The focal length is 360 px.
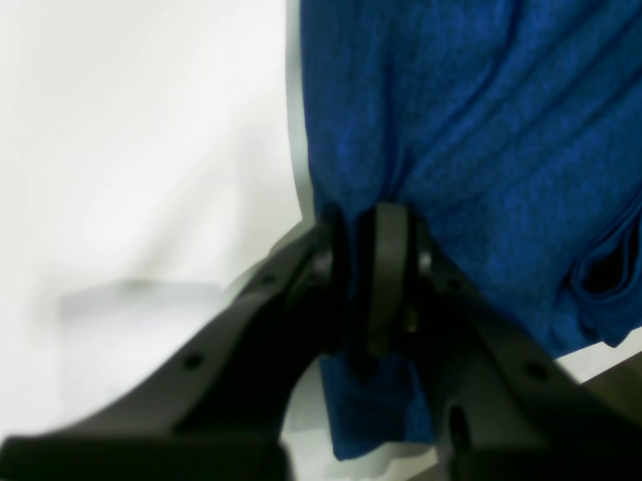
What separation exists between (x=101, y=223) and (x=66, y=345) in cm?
3.9

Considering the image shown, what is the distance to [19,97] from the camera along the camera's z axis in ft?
0.346

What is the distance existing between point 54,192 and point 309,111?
0.243 feet

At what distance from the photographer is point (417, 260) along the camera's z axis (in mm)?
91

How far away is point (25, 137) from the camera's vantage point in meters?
0.107

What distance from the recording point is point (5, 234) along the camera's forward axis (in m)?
0.111

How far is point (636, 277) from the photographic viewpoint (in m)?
0.117

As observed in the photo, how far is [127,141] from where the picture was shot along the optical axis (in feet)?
0.366

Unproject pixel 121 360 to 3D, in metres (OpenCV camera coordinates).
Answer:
(-0.062, 0.038, 0.123)

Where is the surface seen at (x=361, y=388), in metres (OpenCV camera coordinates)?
(0.013, 0.047, 0.114)

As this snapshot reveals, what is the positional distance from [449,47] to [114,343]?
134mm

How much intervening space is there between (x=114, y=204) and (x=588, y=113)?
15.2 centimetres

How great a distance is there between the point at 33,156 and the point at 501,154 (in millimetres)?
135

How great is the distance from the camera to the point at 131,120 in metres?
0.111

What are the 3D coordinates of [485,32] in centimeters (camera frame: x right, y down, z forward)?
(4.8, -6.0, 10.0)

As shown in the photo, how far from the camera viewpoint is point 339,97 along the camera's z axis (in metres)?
0.100

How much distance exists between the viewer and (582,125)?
0.363 ft
